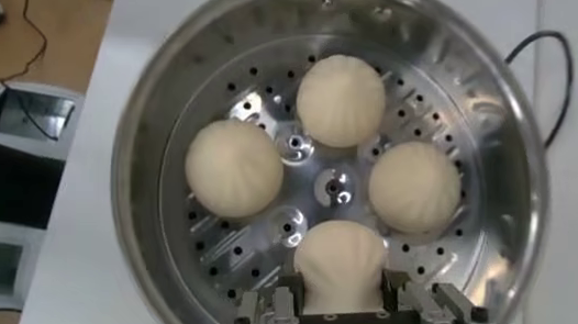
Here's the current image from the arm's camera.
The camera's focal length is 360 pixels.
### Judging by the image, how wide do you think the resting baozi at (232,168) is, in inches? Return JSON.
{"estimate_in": 3}

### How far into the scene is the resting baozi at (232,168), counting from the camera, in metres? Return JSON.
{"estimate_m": 0.26}

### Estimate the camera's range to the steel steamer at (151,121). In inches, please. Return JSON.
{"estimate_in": 10}

